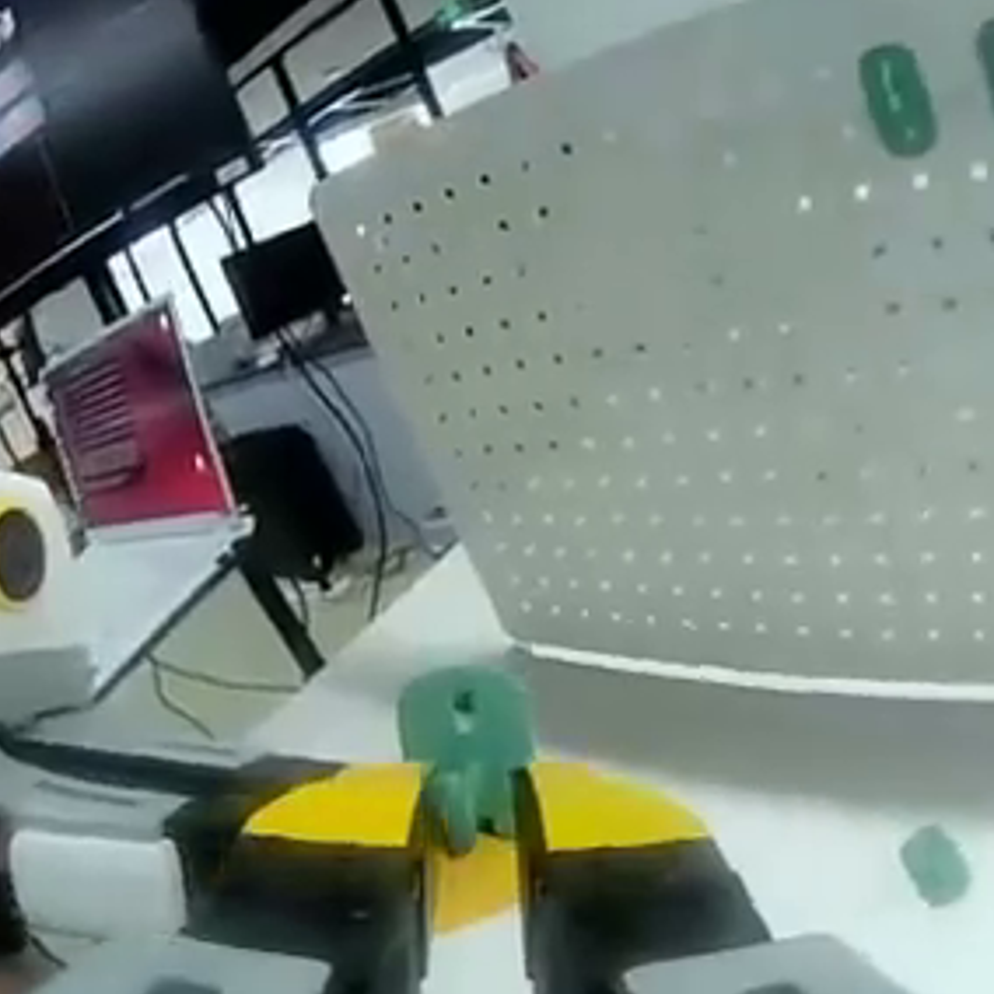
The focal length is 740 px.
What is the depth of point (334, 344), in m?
2.75
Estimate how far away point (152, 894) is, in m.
0.10
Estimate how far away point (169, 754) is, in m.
0.15
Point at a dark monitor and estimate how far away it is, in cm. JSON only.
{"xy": [285, 278], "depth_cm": 280.6}
